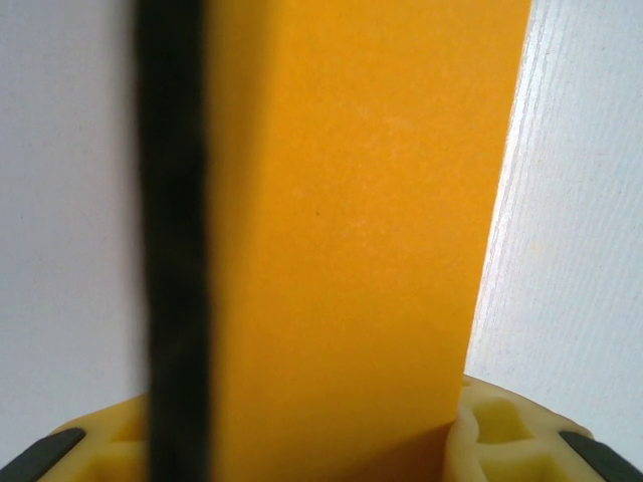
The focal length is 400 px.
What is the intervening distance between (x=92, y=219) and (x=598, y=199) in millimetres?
206

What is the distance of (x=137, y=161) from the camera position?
145 millimetres

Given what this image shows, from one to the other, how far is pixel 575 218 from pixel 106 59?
0.194 m

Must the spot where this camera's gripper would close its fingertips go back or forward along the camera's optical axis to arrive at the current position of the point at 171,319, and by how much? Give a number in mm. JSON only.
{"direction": "forward", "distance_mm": 69}

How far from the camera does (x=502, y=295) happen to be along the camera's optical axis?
173 mm

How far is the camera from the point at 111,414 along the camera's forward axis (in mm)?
69

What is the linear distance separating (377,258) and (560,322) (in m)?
0.160

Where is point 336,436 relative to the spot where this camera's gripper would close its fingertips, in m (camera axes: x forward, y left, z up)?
(-0.026, -0.001, 0.001)

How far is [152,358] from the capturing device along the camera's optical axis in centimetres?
16.6

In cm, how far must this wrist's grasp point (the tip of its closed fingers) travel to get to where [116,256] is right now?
10.6

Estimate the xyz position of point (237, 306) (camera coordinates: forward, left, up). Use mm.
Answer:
(62, 13, -10)

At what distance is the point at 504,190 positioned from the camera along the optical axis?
0.527 feet

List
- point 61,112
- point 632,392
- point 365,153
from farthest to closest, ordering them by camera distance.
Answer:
point 632,392
point 61,112
point 365,153

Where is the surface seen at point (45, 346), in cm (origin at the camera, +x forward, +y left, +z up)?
(16.1, 11.2, -4.4)

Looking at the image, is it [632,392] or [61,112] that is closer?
[61,112]

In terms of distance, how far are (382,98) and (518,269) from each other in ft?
0.468

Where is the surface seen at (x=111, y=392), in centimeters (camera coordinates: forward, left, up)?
(16.9, 8.9, -6.5)

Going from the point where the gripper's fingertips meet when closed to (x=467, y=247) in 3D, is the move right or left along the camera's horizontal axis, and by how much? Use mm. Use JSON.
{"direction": "right", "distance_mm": 22}

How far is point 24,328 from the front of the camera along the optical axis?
0.519 feet

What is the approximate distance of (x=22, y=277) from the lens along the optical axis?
153 millimetres

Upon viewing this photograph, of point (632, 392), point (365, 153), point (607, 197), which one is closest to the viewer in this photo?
point (365, 153)

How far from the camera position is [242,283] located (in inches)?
2.39

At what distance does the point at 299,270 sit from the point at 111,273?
0.408ft

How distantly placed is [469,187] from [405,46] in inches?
0.91

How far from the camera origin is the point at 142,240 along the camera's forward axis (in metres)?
0.153

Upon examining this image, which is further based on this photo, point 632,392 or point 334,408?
point 632,392

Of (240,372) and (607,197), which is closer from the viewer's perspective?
(240,372)
